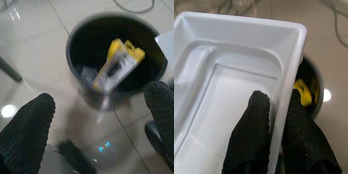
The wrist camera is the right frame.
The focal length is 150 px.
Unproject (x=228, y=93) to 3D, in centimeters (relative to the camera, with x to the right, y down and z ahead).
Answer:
(-3.0, 0.6, 13.5)

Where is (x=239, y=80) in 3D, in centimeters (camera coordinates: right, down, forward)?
(-2.0, -0.5, 13.6)

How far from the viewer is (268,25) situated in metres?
0.100

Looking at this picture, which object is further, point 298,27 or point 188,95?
point 188,95

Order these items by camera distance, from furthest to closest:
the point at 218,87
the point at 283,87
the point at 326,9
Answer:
the point at 326,9, the point at 218,87, the point at 283,87

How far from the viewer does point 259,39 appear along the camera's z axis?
0.367 ft

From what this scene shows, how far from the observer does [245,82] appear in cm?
13.5

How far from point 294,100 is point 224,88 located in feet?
0.263

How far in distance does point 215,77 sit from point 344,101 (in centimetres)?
53.6

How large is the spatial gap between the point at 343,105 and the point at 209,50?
0.538m

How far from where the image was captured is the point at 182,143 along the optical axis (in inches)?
5.13

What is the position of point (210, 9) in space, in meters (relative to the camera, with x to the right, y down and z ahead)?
(-0.348, -0.533, 1.003)

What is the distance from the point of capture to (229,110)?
13.1cm

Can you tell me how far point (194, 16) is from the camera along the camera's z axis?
0.115 meters

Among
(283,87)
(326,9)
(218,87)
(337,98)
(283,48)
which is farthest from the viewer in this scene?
(326,9)

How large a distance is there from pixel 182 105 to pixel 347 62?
2.140ft

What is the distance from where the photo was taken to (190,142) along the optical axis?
0.130 metres

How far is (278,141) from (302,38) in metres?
0.063

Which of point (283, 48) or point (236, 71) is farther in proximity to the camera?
point (236, 71)

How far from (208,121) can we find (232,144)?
0.257 ft

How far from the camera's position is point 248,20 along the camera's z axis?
0.104 metres

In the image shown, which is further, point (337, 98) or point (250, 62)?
point (337, 98)

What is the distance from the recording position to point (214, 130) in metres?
0.129
